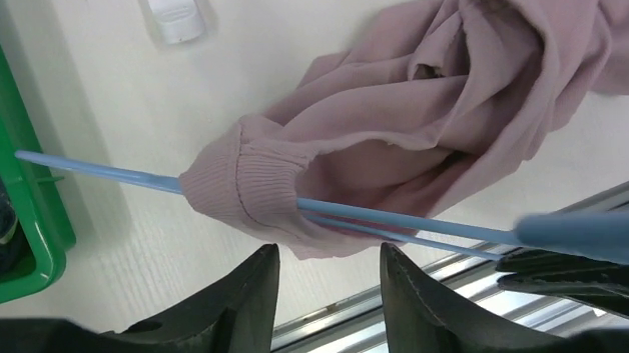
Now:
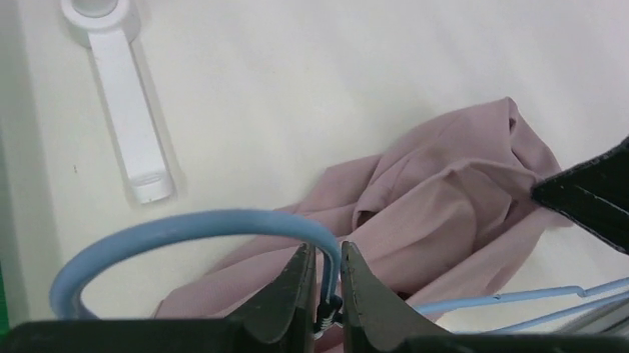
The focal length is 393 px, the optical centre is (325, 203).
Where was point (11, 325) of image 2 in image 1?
[52, 170]
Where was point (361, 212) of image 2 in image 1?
[418, 66]
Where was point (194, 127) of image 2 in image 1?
out of view
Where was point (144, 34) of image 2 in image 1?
out of view
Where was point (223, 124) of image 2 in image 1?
out of view
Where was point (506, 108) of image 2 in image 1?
out of view
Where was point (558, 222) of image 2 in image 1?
[619, 90]
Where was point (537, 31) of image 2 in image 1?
out of view
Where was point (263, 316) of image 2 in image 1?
on the gripper
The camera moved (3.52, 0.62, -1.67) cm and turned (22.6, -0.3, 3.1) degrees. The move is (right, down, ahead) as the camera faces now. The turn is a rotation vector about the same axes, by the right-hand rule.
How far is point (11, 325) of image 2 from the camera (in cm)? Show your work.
Match in image 1: (52, 170)
Lens distortion: small
Without the rotation = (52, 170) rotated by (-22.6, 0.3, -3.1) degrees = (43, 345)
Disparity in x = 43 − 11 = 32 px
Pixels from centre = 43 − 325 = -282 px
Depth = (focal length × move right − pixels from centre × move ahead) ÷ disparity = (393 × 3.52 − (-282) × (-1.67)) ÷ 32 = (1383.36 − 470.94) ÷ 32 = 912.42 ÷ 32 = 28.5 cm
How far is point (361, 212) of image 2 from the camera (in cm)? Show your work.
Match in image 1: (418, 66)
Lens distortion: small
Without the rotation = (418, 66) rotated by (-22.6, 0.3, -3.1) degrees = (412, 222)
Disparity in x = 412 − 361 = 51 px
Pixels from centre = 412 − 325 = 87 px
Depth = (focal length × move right − pixels from centre × move ahead) ÷ disparity = (393 × 3.52 − 87 × (-1.67)) ÷ 51 = (1383.36 − (-145.29)) ÷ 51 = 1528.65 ÷ 51 = 30.0 cm
